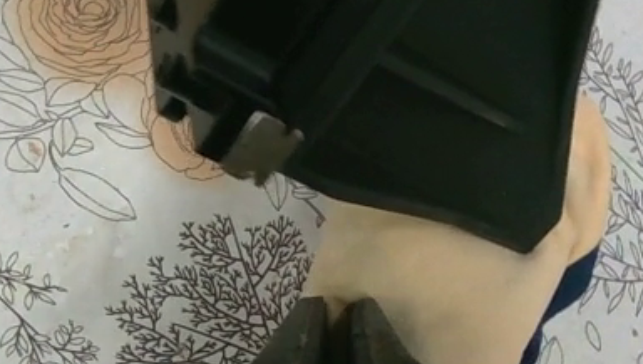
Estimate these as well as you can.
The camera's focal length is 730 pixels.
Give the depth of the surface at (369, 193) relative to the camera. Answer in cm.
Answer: 12.3
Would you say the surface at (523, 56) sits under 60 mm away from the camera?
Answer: no
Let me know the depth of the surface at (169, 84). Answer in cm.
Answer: 8.7
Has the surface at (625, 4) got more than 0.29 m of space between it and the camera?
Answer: no
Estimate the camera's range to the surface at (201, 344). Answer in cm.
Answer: 16.4
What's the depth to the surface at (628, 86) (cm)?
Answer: 20.7
